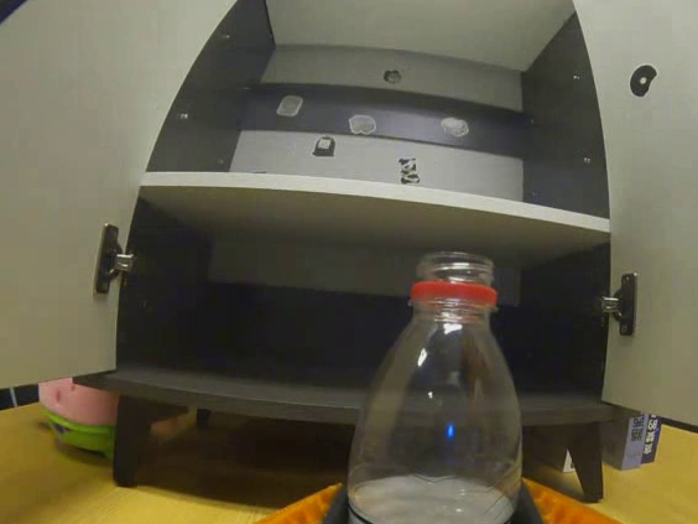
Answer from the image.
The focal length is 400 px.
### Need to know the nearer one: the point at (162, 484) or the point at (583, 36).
The point at (162, 484)

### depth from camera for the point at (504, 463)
10 centimetres

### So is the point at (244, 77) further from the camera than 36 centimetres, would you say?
Yes

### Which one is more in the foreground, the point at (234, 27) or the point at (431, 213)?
The point at (431, 213)

